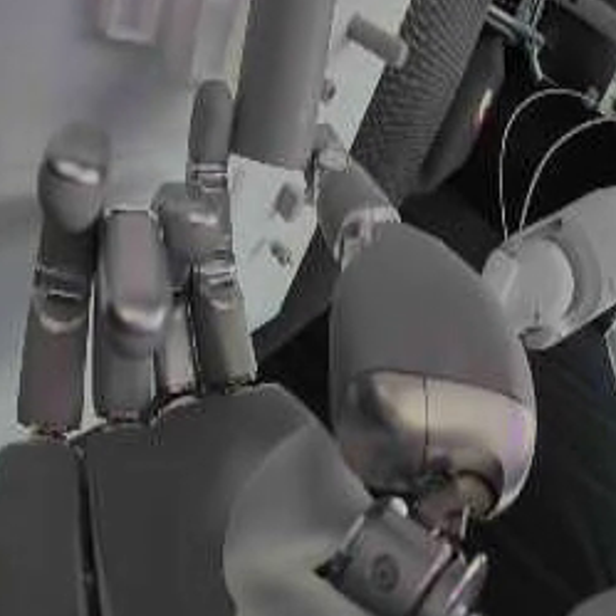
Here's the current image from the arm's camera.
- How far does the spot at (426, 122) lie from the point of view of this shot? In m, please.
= 0.540
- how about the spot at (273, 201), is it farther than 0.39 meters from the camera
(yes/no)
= No
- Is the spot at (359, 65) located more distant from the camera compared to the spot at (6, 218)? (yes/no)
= Yes
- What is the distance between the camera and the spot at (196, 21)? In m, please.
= 0.107
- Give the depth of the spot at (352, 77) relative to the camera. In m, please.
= 0.238
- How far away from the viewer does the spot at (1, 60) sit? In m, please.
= 0.065
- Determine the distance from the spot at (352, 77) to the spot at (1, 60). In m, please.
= 0.240
